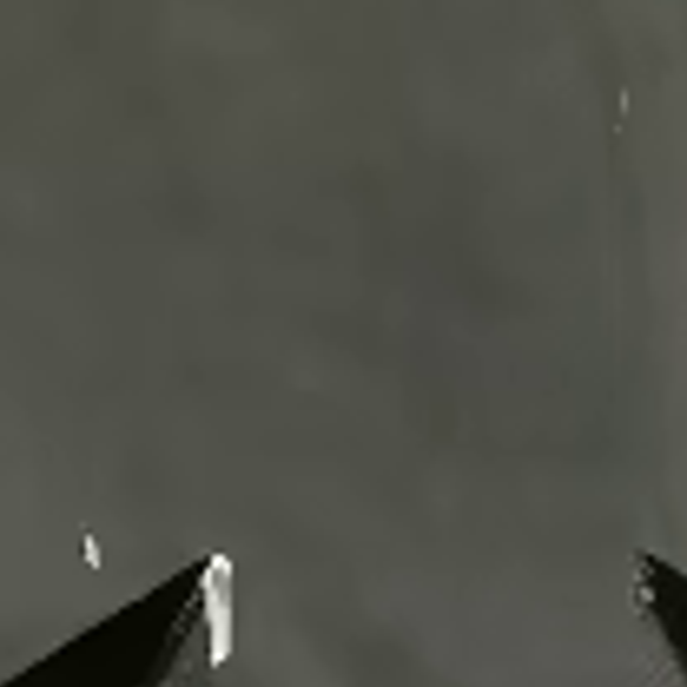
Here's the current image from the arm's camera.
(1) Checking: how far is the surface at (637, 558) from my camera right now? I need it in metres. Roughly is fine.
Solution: 0.25 metres from the camera.
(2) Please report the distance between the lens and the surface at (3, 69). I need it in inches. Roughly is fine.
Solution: Approximately 10 inches.
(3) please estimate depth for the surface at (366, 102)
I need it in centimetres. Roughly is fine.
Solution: The surface at (366, 102) sits about 24 centimetres away.
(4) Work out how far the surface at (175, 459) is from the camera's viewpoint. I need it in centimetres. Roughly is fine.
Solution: Around 28 centimetres.
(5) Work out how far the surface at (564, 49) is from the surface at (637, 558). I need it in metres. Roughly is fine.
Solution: Estimated: 0.08 metres.
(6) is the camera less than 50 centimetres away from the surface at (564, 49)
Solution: yes
